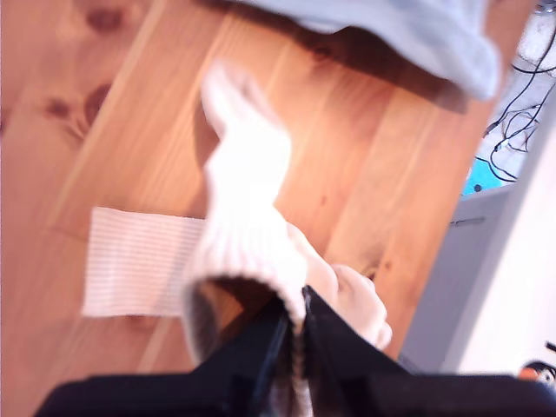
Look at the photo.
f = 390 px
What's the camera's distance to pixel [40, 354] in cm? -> 26.0
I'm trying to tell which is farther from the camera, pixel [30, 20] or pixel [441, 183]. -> pixel [441, 183]
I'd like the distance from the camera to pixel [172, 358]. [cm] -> 27.6
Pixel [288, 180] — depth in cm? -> 29.3
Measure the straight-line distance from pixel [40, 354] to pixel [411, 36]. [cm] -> 32.6
